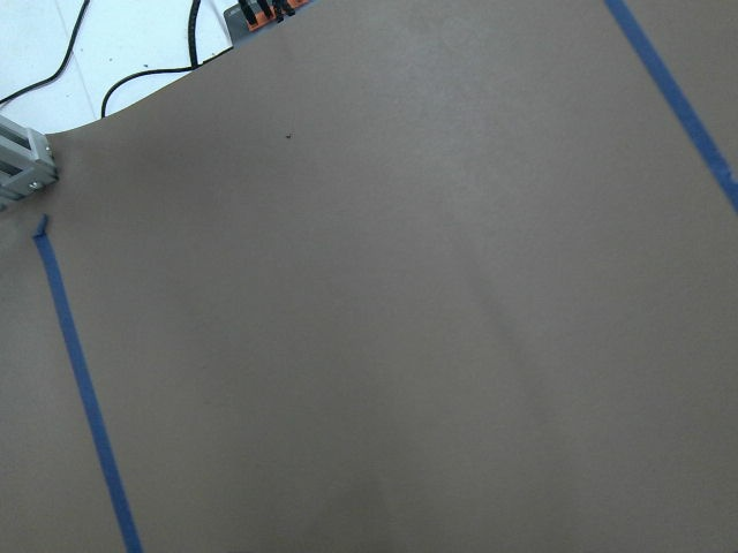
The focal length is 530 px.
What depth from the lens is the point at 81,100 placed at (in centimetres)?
51.3

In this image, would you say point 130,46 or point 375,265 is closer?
point 375,265

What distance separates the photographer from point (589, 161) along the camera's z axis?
1.017 feet

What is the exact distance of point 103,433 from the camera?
334 millimetres

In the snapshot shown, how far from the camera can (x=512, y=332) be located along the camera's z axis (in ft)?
0.988

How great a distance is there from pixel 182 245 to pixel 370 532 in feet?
0.688

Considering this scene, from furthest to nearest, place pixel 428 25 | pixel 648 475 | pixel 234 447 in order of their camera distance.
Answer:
pixel 428 25, pixel 234 447, pixel 648 475

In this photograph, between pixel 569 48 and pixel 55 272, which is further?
pixel 55 272

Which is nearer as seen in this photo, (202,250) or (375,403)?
(375,403)

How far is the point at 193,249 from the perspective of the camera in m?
0.347

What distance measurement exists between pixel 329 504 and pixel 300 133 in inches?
8.98

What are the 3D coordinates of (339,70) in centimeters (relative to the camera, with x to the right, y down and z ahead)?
(-2.0, -13.4, 35.0)

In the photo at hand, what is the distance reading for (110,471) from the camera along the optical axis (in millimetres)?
329

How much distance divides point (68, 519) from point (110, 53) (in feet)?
1.367

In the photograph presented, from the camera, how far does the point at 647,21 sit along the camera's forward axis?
318 millimetres

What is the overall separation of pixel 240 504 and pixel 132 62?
419mm

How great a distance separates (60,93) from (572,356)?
522mm

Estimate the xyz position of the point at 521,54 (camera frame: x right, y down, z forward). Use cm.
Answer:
(9.3, -13.6, 32.9)

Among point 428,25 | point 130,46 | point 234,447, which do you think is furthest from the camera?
point 130,46

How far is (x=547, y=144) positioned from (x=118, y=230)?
0.282 meters

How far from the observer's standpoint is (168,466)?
0.323 metres

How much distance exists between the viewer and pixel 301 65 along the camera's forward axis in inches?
14.01

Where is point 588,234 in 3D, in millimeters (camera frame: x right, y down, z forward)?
(124, -23, 303)
